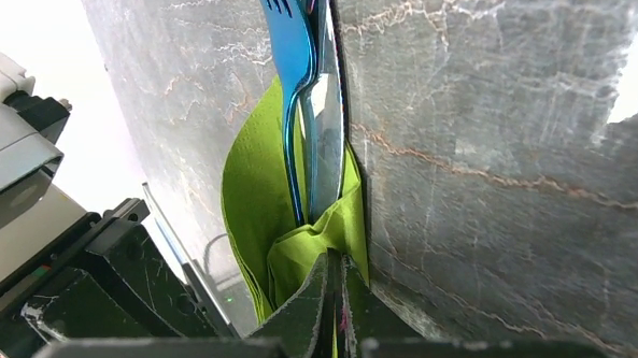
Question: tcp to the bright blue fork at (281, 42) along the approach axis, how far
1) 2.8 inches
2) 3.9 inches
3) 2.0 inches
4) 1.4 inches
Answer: 4

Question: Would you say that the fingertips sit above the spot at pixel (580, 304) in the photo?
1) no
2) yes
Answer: 2

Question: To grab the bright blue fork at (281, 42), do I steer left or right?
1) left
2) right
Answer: 1

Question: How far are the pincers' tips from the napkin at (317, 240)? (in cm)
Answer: 1.3 centimetres

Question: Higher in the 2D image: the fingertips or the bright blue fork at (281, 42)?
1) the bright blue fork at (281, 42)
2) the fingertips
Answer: 1

